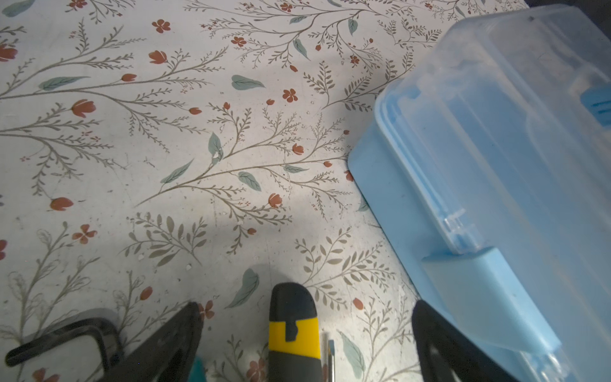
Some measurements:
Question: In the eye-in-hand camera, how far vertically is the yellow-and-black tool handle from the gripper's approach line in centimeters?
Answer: down: 4 cm

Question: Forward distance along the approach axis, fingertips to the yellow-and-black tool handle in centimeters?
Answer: roughly 2 cm

